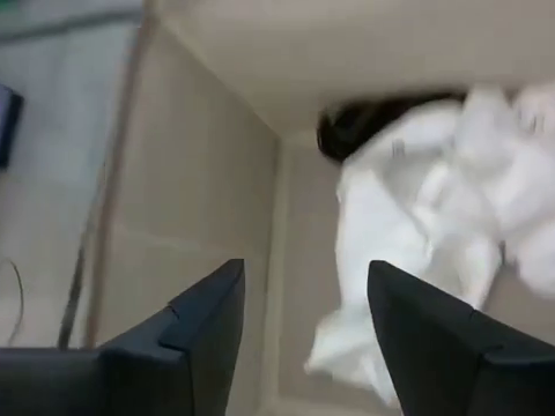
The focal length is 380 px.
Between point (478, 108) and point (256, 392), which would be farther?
point (256, 392)

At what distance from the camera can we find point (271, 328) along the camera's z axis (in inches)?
14.32

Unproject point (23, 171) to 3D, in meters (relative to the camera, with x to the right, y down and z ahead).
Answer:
(-1.508, -0.216, 2.197)

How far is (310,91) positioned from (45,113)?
2410mm

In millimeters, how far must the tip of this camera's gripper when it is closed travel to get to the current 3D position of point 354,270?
176

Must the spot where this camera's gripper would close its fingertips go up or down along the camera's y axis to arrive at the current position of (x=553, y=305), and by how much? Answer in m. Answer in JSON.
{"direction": "down", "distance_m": 0.050}

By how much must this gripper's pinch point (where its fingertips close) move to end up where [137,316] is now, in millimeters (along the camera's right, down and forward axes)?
(-97, 47, 123)

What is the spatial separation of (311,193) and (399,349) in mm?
293

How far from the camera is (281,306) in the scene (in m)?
0.365

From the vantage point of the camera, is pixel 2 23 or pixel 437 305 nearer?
pixel 437 305

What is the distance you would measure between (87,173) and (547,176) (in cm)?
207.9

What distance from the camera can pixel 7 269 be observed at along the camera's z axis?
6.866 feet

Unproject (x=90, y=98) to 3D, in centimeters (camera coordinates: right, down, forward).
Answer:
(-103.0, -60.2, 205.1)

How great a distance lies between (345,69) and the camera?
11.00 inches

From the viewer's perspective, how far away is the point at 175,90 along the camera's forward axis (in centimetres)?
26.4

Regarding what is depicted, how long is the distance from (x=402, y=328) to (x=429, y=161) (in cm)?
22.0

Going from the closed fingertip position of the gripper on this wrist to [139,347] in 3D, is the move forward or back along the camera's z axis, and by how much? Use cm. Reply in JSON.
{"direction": "back", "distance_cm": 5.1}

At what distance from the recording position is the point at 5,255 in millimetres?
2130

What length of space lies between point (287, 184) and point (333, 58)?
14.7cm

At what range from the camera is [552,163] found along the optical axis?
0.238m

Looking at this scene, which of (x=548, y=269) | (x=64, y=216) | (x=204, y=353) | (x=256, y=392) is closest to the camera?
(x=204, y=353)

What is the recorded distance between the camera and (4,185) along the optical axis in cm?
226.2

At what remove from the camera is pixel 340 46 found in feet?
0.843

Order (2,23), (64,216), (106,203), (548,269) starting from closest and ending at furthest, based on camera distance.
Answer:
(106,203)
(548,269)
(64,216)
(2,23)

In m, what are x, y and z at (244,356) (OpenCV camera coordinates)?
(-0.030, 0.135, 0.337)

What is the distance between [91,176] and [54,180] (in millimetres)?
298

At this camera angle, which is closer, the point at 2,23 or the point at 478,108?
the point at 478,108
